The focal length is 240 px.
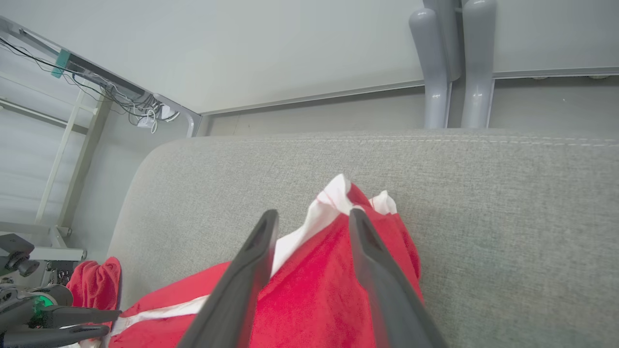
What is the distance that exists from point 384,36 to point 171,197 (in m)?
0.430

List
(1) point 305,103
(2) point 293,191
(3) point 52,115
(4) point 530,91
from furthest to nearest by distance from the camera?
1. (3) point 52,115
2. (1) point 305,103
3. (4) point 530,91
4. (2) point 293,191

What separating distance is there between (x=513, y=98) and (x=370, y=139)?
0.367 metres

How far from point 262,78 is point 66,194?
2445 mm

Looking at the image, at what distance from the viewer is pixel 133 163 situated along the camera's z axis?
153.0 cm

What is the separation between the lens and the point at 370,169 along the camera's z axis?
0.195 m

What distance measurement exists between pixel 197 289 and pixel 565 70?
588 mm

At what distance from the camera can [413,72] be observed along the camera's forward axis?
1.497 ft

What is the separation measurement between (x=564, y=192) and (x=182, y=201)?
379 mm

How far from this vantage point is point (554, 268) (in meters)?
0.114

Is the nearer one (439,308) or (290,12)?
(439,308)

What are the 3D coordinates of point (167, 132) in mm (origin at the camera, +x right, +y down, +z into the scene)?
(-822, -354, 1356)

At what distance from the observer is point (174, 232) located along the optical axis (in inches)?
12.41

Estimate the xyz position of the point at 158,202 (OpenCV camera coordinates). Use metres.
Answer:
(-0.240, 0.014, 0.374)

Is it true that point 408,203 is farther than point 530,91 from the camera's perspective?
No

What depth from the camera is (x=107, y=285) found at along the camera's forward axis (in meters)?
0.370

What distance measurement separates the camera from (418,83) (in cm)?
48.4

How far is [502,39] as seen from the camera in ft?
1.094

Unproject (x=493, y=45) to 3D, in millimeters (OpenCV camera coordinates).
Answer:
(271, -221, 341)

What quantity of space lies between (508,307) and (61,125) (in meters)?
2.954

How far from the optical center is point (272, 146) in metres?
0.276

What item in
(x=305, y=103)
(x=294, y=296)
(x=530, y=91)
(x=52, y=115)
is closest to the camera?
(x=294, y=296)

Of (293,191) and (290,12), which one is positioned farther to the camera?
(290,12)
